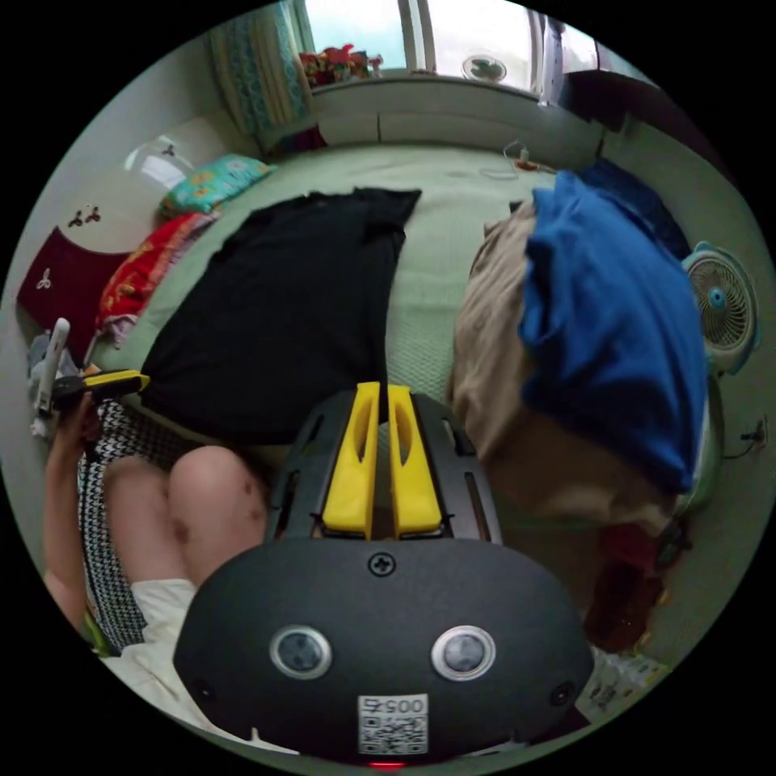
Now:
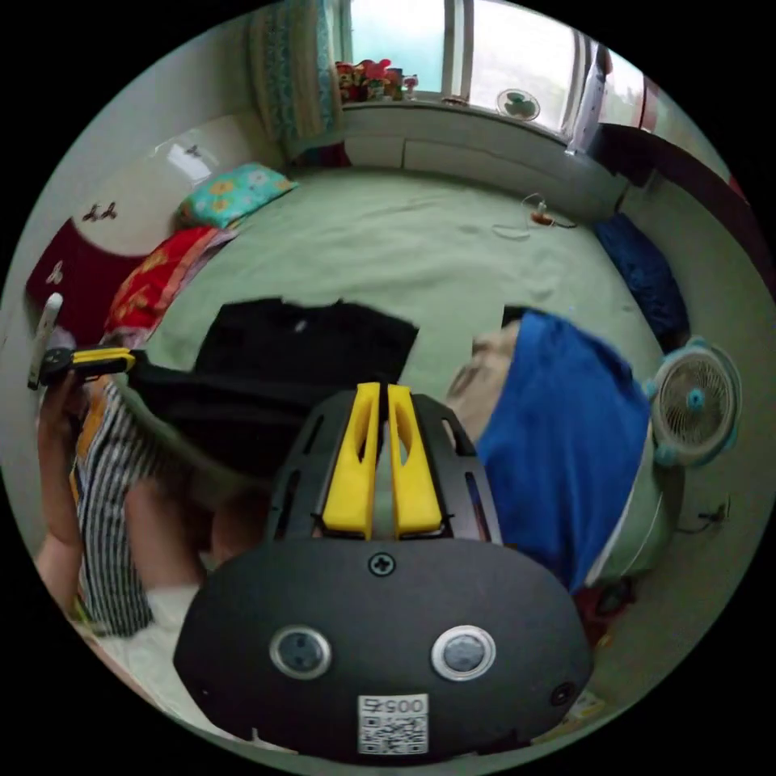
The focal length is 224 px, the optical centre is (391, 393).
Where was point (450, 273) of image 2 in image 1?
[444, 204]
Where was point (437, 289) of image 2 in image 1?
[433, 217]
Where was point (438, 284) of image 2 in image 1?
[433, 213]
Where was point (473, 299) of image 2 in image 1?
[472, 221]
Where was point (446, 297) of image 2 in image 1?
[444, 222]
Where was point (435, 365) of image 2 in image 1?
[443, 275]
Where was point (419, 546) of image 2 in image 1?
on the gripper
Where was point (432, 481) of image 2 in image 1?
on the gripper
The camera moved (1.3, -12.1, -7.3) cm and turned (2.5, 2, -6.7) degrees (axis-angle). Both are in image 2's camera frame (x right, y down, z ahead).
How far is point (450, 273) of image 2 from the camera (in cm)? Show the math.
Same point in image 1: (444, 204)
Lens distortion: too large to triangulate
Estimated depth ≈ 55.1 cm
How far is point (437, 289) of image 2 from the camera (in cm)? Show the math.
Same point in image 1: (433, 217)
Lens distortion: too large to triangulate
Estimated depth ≈ 52.3 cm
